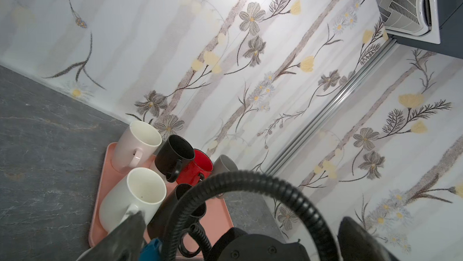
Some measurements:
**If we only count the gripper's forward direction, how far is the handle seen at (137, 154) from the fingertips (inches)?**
~10.8 inches

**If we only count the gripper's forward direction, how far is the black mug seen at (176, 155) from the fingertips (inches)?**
~13.3 inches

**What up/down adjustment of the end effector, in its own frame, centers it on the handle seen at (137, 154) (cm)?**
Down: 17.2 centimeters

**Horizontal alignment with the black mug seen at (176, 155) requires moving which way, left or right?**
Left

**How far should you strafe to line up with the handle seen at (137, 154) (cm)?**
Left: 21.4 centimeters

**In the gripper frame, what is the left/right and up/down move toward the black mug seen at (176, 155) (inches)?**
Left: 6.2 inches and down: 8.9 inches

